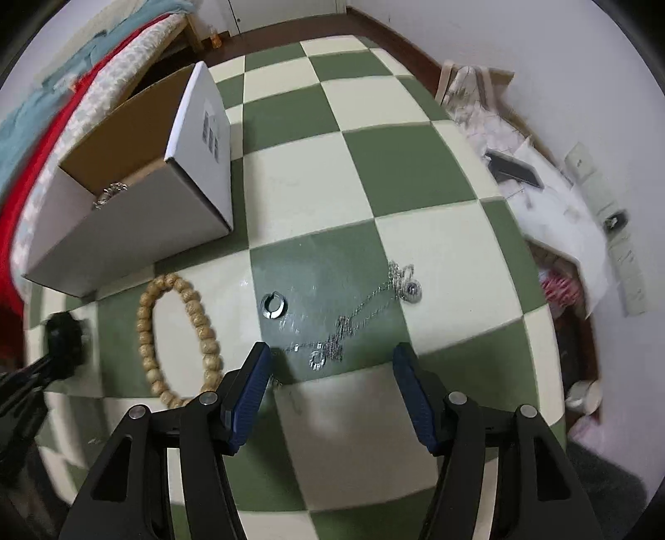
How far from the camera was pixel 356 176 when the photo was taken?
153 millimetres

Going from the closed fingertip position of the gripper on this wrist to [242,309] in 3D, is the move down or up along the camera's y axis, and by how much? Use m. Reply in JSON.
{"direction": "up", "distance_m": 0.021}

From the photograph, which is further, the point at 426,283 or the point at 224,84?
the point at 224,84

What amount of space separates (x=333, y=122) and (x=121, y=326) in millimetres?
220

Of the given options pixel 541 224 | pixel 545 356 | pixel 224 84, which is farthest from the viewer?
pixel 541 224

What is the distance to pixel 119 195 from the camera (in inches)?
3.25

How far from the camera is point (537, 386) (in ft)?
0.36

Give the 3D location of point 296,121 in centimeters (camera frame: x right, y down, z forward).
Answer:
(-2.7, -12.7, 17.3)

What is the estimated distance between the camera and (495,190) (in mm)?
146

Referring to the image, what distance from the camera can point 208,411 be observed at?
0.07 m

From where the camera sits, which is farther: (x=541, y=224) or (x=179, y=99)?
(x=541, y=224)

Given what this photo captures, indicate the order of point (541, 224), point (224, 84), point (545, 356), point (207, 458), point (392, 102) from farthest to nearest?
point (541, 224) > point (224, 84) > point (392, 102) > point (545, 356) > point (207, 458)

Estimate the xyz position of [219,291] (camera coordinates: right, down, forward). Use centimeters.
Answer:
(-6.4, 0.6, 13.9)

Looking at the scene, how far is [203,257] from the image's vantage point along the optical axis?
146mm

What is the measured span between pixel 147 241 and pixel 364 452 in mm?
169

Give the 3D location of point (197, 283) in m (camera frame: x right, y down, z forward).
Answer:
(-0.081, 0.001, 0.141)

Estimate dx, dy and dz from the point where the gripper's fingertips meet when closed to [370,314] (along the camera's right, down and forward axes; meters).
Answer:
(0.019, -0.020, 0.001)

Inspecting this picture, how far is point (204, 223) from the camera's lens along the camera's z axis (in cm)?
12.9

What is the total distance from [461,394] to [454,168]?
0.15 meters

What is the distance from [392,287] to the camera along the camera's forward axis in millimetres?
133

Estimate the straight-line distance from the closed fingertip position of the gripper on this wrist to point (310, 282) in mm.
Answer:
39

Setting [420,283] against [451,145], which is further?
[451,145]

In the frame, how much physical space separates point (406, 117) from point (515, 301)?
6.17 inches

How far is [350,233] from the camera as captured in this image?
0.14m

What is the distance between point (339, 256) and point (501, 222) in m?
0.11

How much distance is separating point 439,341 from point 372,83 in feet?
0.74

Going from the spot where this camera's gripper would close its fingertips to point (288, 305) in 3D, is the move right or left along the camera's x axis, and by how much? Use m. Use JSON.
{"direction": "left", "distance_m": 0.024}
